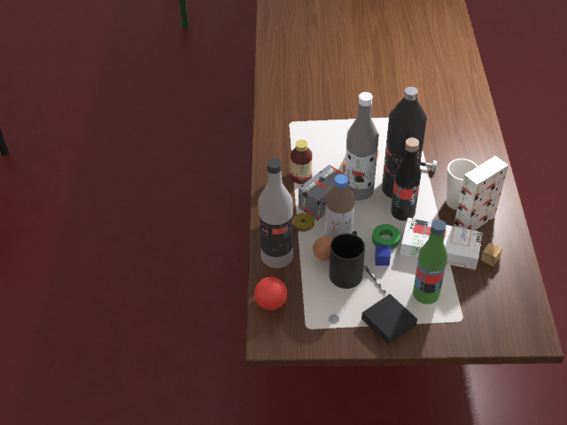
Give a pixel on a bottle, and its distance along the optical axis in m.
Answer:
(361, 150), 1.913 m

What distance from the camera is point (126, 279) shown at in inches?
104.67

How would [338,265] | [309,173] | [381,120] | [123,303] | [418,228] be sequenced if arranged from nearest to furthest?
[338,265] < [418,228] < [309,173] < [381,120] < [123,303]

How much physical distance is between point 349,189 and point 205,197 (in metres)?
1.150

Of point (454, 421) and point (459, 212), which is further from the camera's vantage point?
point (454, 421)

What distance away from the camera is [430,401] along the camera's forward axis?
7.667 feet

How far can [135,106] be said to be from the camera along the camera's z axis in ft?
10.680

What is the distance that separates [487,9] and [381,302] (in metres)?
2.309

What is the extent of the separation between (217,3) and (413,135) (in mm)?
2121

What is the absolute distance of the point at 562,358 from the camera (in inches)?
67.86

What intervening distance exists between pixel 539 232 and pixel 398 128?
3.647ft

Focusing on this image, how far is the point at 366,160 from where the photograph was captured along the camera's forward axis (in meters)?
1.937

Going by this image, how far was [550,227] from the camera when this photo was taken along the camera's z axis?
2.781 meters

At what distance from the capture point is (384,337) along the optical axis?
68.47 inches

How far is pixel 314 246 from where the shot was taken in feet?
6.161

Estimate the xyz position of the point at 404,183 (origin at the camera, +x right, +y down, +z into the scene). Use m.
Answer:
(0.281, -0.067, 1.896)

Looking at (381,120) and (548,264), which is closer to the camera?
(381,120)

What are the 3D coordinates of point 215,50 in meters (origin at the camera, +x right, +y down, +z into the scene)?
(-0.291, -0.695, 3.501)
